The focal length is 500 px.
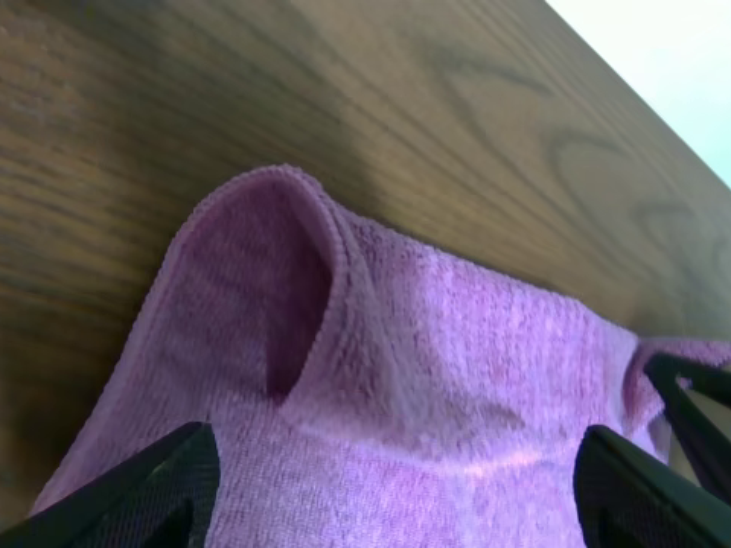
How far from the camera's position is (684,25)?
32.9 cm

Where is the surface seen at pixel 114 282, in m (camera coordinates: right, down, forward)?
(-0.068, 0.002, 0.138)

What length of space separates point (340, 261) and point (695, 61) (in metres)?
0.37

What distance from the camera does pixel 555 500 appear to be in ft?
0.72

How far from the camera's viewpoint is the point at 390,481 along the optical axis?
0.557 ft

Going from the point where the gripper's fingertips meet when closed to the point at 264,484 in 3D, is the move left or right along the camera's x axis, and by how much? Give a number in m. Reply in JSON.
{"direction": "left", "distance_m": 0.033}

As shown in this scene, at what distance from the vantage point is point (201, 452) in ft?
0.30

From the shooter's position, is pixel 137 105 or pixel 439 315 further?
pixel 439 315

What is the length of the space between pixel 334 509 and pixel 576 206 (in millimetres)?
220

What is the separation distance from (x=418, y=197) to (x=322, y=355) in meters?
0.11

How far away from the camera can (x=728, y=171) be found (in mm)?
462

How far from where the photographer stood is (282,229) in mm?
157

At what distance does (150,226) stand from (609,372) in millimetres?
229

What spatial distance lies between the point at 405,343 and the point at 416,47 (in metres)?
0.14

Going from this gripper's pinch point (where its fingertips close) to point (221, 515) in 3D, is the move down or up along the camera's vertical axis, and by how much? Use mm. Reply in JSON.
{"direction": "down", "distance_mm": 29}

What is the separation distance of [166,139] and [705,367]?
27.7 cm

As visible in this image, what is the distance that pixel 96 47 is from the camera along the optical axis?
0.476 ft

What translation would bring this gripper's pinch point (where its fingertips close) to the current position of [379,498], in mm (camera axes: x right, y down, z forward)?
(1, 42, 72)

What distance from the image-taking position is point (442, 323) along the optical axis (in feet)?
0.63

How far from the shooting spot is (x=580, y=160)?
29.9cm

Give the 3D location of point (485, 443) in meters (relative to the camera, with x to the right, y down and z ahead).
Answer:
(0.042, 0.060, 0.171)

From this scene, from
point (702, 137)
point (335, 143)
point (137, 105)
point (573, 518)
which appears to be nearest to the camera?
point (137, 105)

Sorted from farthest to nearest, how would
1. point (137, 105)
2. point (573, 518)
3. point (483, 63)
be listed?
point (483, 63) → point (573, 518) → point (137, 105)

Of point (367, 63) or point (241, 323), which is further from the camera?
point (367, 63)

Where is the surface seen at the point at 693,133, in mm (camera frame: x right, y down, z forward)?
(289, -124, 416)

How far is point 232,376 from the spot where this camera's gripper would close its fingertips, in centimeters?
6.6

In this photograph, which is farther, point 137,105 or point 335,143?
point 335,143
